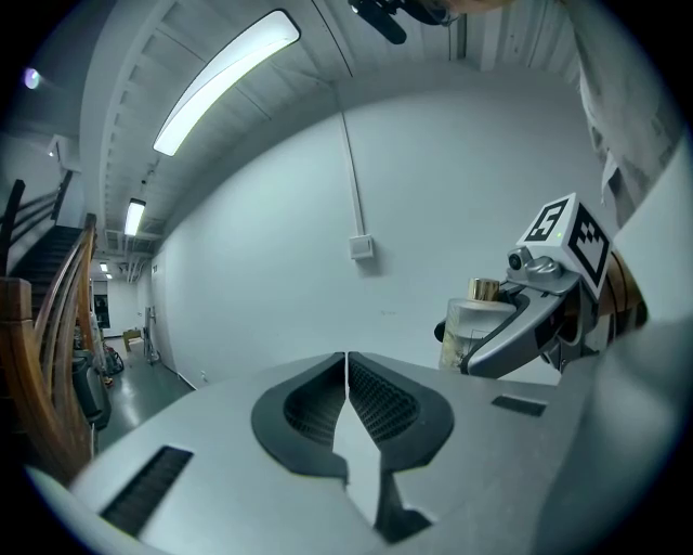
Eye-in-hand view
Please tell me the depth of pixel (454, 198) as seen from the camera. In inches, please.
about 21.4 inches
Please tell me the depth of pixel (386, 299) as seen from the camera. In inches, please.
about 24.7 inches
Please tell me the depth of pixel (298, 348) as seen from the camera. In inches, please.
about 30.3 inches
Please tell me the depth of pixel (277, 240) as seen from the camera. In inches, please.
about 32.9 inches
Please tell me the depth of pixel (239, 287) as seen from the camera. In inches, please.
about 37.3 inches
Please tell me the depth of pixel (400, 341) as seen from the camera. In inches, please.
about 23.6 inches
